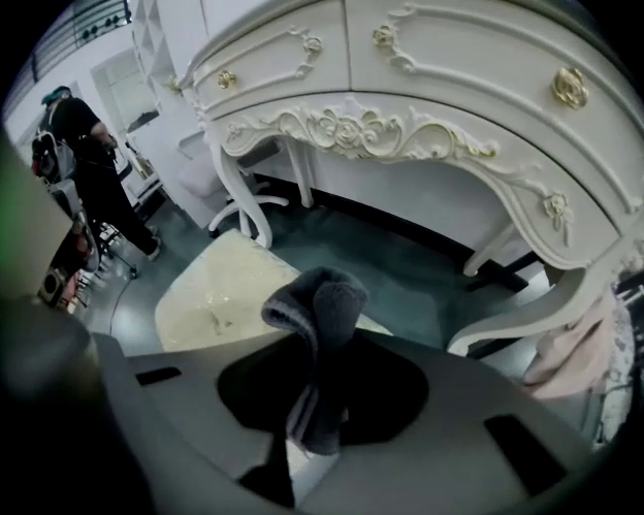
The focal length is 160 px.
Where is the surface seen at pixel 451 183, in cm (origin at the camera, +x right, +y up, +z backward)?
(46.8, 26.6, -42.9)

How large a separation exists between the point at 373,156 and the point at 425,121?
7.9 centimetres

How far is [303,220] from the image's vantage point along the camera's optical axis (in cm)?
90.0

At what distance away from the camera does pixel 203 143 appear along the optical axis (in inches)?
26.56

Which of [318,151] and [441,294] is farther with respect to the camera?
[318,151]

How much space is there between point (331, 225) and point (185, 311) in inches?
29.77

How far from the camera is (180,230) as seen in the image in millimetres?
1046

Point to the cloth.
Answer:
(323, 300)

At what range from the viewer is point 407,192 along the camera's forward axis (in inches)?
22.59

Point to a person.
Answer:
[90,157]

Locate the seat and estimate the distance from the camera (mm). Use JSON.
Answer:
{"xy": [215, 296], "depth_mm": 203}

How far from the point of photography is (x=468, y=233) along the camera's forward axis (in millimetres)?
511

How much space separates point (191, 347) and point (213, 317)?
2.26 inches

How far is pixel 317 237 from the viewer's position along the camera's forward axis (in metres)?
0.82

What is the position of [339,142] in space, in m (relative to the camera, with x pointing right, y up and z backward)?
(0.023, 0.155, -0.180)

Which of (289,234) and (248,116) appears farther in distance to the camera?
(289,234)

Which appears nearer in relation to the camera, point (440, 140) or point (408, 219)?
point (440, 140)

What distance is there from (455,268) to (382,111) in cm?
79.3

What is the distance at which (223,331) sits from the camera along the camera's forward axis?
0.18 meters

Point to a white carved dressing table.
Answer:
(424,105)

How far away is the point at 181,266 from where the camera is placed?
85.3 cm
